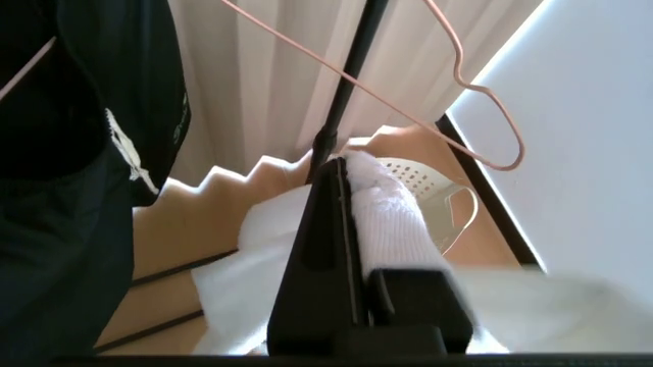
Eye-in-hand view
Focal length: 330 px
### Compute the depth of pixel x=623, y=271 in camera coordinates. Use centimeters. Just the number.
112.7

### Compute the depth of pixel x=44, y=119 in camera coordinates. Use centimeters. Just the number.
31.8

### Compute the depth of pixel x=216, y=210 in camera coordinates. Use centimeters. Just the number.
130.2

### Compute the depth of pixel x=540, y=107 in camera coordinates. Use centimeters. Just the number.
123.3

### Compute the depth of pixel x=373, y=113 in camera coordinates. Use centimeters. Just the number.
138.0

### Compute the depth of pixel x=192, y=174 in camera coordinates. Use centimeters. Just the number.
122.5

